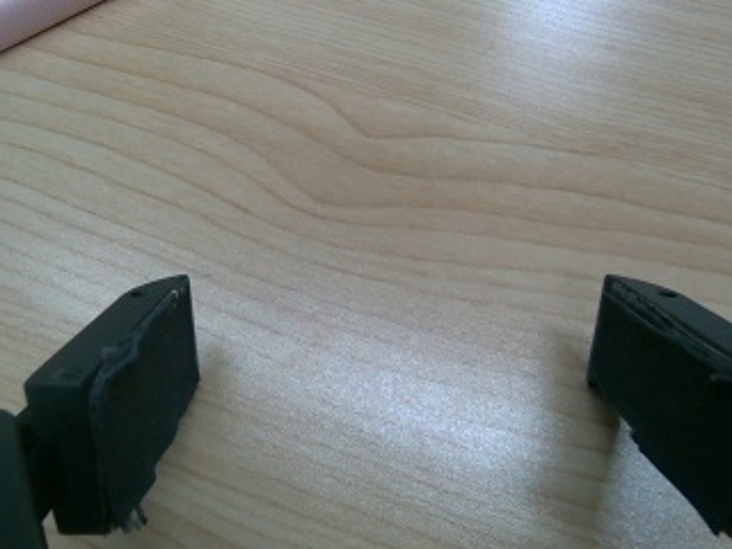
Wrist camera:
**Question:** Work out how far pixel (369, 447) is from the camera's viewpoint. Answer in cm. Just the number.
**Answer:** 9.8

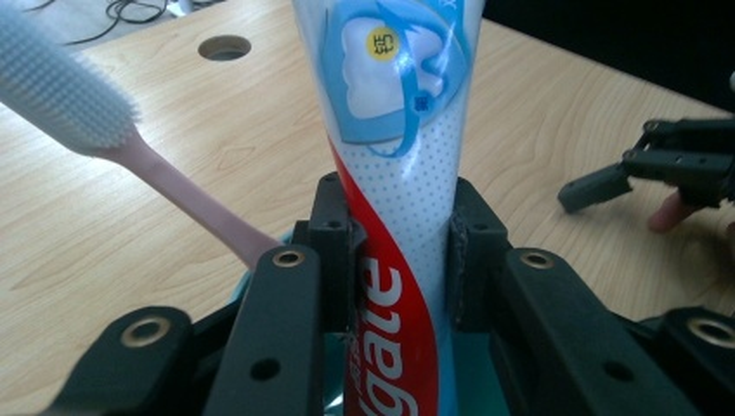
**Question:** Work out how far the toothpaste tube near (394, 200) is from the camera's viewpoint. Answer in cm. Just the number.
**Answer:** 8.0

